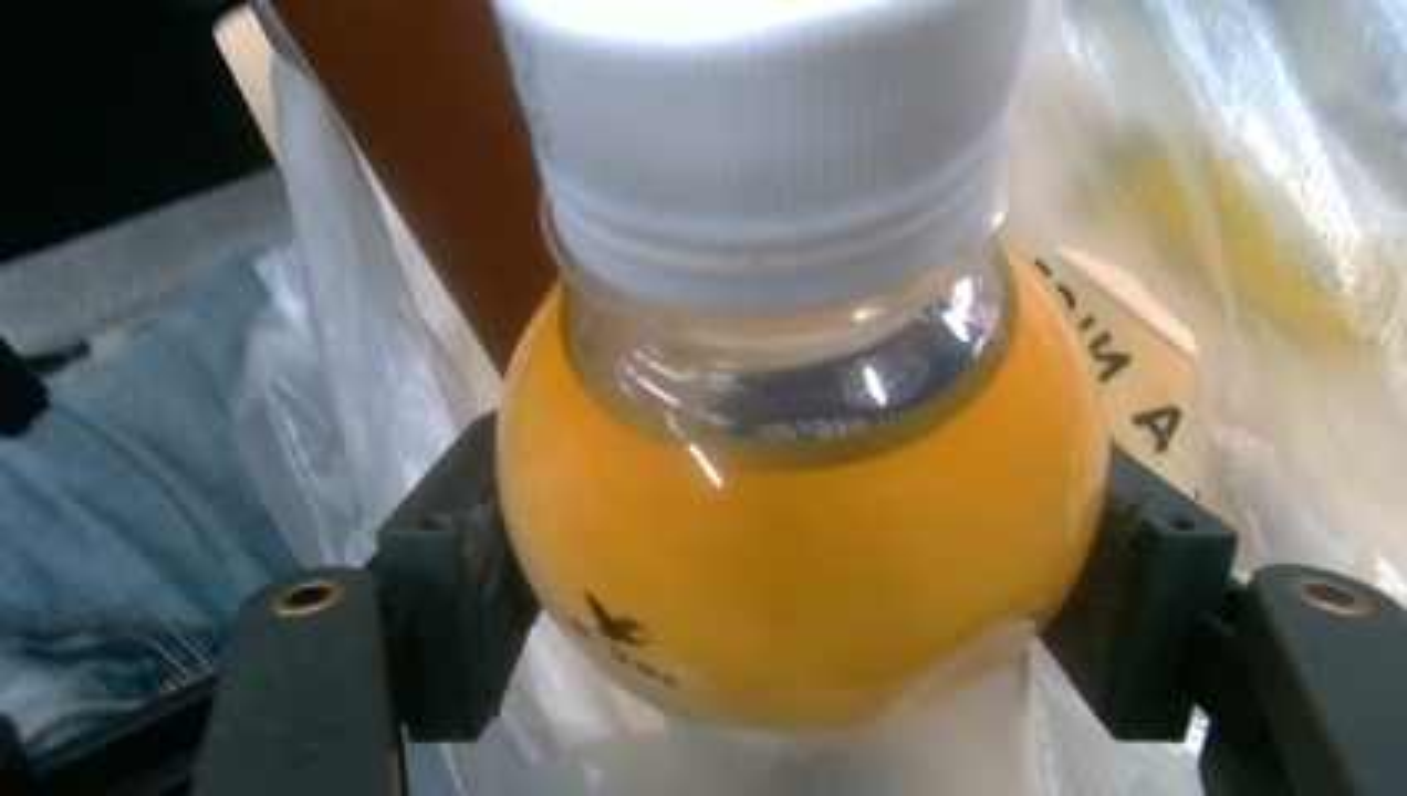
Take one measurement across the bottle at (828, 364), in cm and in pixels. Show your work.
True span ≈ 5.7 cm
Opposite edges: (512, 364), (1090, 364)
Span in the image = 1090 - 512 = 578 px
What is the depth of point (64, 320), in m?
1.304
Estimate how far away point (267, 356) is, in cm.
30.0
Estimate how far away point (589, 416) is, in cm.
6.4
